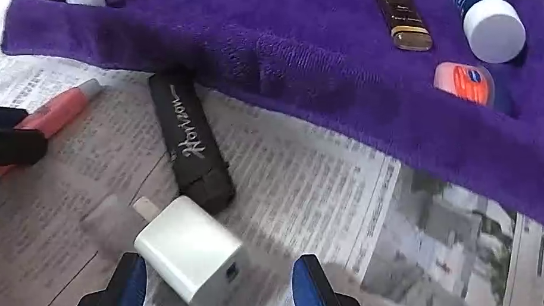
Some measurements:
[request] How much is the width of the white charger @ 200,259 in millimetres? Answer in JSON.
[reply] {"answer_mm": 25}
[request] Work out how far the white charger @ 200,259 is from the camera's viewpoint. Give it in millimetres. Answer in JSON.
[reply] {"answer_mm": 109}
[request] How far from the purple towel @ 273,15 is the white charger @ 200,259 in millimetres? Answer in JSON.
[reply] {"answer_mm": 153}
